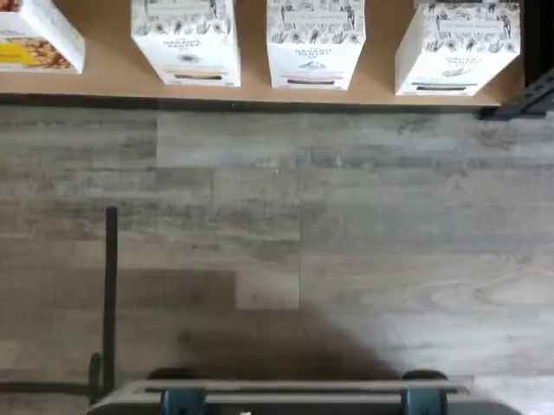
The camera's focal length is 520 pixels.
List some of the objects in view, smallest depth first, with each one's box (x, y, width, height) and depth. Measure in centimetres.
1. white cardboard box: [396, 3, 125, 93]; 64.0 cm
2. white cardboard box: [267, 0, 98, 90]; 64.7 cm
3. white cardboard box: [132, 0, 109, 86]; 66.8 cm
4. white cardboard box: [0, 0, 85, 73]; 70.0 cm
5. brown wooden shelf: [0, 0, 525, 106]; 83.0 cm

